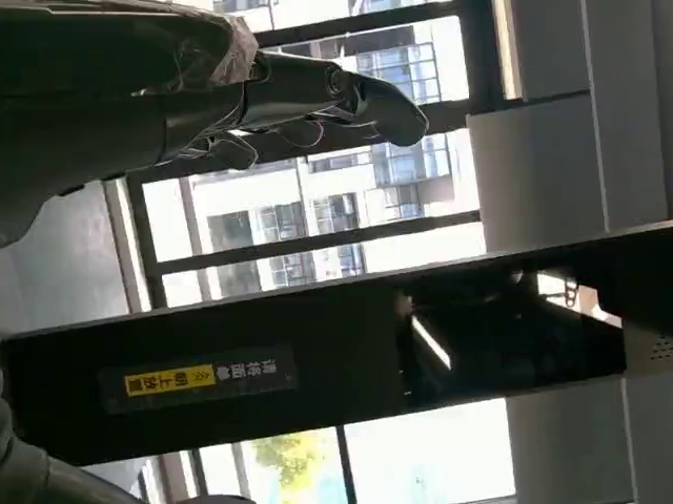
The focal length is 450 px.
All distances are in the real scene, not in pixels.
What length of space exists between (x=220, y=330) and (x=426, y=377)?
0.211 meters

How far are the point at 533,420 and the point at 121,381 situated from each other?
94.63 inches

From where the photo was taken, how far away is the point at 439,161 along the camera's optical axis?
8.162 feet

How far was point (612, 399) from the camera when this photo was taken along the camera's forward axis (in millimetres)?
2359

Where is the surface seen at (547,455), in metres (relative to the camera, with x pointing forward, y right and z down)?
(2.391, 1.090, 1.059)

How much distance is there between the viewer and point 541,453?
2.390 m

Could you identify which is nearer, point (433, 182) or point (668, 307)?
point (668, 307)

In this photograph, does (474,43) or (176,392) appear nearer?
(176,392)

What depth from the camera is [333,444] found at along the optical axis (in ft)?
8.731

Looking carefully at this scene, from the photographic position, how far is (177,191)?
2454mm

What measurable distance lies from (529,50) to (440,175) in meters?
0.720

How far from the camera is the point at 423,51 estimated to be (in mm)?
2415

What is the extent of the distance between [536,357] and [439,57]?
229.1cm

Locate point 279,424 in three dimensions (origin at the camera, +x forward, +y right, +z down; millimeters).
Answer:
(453, -59, 176)

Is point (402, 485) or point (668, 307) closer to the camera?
point (668, 307)

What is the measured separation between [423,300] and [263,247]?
2109 mm

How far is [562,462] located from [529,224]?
1257mm

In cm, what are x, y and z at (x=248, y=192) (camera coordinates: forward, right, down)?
(248.6, -49.3, -33.0)

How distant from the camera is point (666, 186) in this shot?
2.082m

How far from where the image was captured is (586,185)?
2272mm

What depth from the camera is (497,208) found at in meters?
2.290
